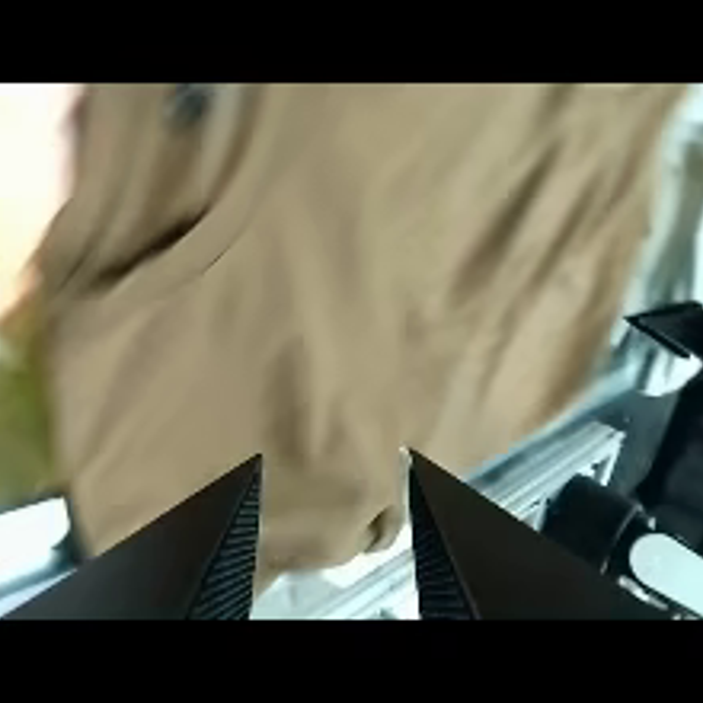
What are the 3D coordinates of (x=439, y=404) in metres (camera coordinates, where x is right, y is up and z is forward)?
(0.060, -0.036, 0.526)

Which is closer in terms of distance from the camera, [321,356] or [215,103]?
[215,103]

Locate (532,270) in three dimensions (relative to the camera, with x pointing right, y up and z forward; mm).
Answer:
(133, 60, 571)

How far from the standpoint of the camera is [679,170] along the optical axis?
2.531 feet

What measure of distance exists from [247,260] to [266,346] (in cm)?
4.7

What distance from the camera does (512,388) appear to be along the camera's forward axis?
2.044 ft

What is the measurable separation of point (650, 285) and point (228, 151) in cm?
66.7

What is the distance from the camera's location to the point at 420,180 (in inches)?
16.31

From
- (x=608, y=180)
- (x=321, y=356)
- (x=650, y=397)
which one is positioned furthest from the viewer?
(x=650, y=397)

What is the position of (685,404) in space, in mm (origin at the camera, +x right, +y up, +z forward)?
(739, -117, 1716)

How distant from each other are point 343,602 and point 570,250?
32.5cm

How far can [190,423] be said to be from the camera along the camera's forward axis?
33.6cm

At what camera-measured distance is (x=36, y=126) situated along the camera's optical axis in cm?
23.7

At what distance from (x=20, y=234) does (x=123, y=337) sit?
0.194 feet

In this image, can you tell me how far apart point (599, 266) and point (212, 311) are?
1.502 ft

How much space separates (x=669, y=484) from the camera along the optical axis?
170.1 cm

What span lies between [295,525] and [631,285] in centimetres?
50.9

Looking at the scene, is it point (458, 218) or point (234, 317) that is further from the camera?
point (458, 218)

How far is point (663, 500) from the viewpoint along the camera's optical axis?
1.70 metres

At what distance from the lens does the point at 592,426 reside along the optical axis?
0.89 metres

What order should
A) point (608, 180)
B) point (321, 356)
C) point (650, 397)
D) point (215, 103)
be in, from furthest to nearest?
1. point (650, 397)
2. point (608, 180)
3. point (321, 356)
4. point (215, 103)

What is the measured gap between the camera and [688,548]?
28.84 inches

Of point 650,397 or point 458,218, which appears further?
point 650,397
